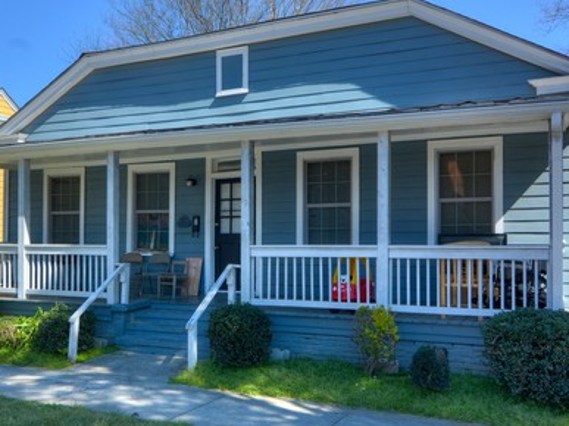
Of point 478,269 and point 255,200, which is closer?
point 478,269

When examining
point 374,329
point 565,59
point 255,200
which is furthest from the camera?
point 255,200

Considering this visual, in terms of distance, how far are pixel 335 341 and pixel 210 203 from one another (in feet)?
12.8

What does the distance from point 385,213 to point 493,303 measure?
1688 mm

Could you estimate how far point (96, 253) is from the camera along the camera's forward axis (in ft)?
31.7

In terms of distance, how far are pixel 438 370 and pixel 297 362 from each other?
195 cm

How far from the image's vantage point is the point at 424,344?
24.8 ft

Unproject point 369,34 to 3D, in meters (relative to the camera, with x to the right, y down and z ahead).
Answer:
(1.36, -2.87, 9.95)

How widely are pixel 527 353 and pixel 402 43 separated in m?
5.34

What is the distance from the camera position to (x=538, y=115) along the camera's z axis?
7.26 meters

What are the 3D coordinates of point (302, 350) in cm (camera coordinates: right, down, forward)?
(23, 183, 812)

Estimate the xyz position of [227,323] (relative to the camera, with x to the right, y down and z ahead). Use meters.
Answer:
(-0.73, 1.39, 7.59)

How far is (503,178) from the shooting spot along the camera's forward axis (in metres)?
8.93

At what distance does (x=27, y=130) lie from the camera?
12312 mm

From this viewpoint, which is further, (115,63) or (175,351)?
(115,63)

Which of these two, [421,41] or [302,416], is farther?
[421,41]

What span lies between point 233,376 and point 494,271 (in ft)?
11.8

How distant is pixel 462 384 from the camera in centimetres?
691

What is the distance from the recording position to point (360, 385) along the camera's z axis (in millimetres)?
6992

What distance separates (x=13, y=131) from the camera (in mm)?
12246

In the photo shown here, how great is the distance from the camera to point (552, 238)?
7.08m

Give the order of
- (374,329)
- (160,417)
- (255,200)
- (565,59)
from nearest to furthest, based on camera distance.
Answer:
(160,417)
(374,329)
(565,59)
(255,200)

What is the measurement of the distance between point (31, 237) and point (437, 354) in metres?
8.82
